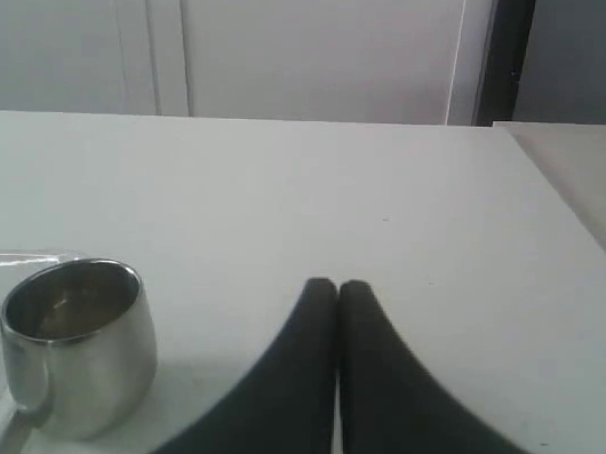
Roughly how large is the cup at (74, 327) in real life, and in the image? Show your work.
Actual size: about 9.6 cm
Endpoints: (60, 263), (98, 433)
Size in pixels = sqrt((98 - 60)^2 + (433 - 263)^2) = 174 px
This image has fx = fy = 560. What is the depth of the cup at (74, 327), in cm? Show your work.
Depth = focal length * actual size / size in pixels = 560 * 9.6 / 174 = 30.9 cm
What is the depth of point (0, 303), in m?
0.411
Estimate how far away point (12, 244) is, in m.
0.480
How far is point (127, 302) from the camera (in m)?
0.330
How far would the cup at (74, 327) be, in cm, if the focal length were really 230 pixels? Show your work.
Depth = focal length * actual size / size in pixels = 230 * 9.6 / 174 = 12.7 cm
